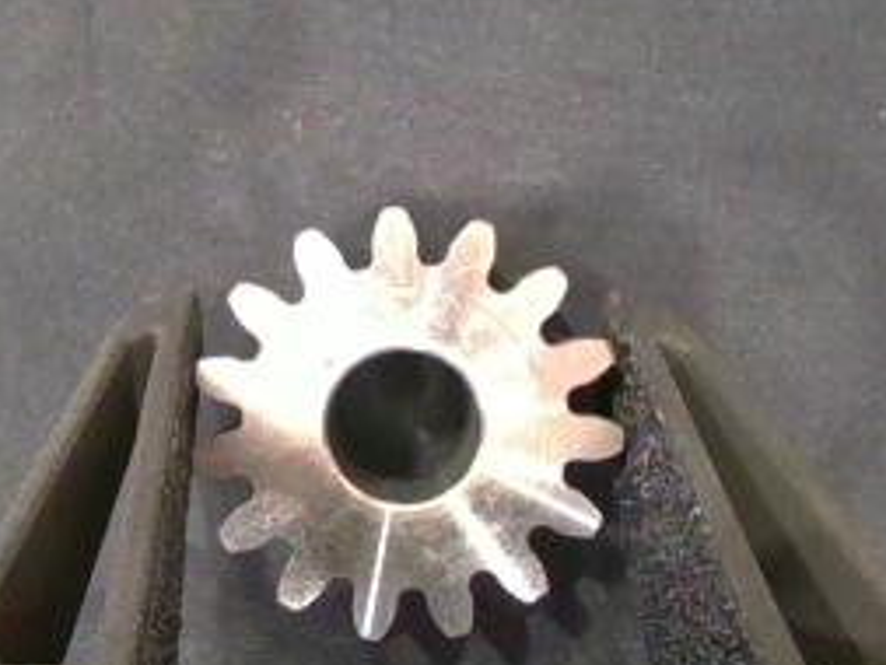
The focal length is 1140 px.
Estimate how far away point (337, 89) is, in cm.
13.1
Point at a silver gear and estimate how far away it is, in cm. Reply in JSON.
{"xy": [407, 495], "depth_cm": 11.7}
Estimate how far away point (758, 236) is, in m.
0.129
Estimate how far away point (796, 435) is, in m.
0.130
